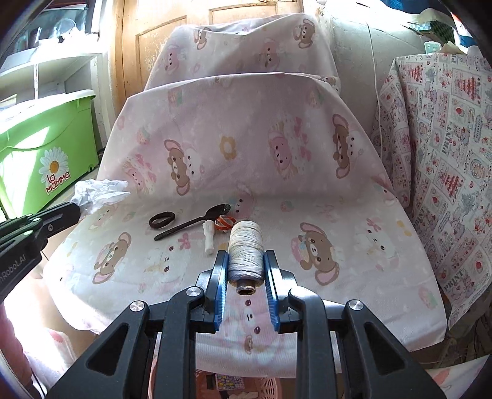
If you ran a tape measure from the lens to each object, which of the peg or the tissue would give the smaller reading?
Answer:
the tissue
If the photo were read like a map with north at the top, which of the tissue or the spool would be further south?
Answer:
the spool
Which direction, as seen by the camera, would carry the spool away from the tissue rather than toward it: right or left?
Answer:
right
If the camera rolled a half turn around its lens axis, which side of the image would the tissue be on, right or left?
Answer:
right
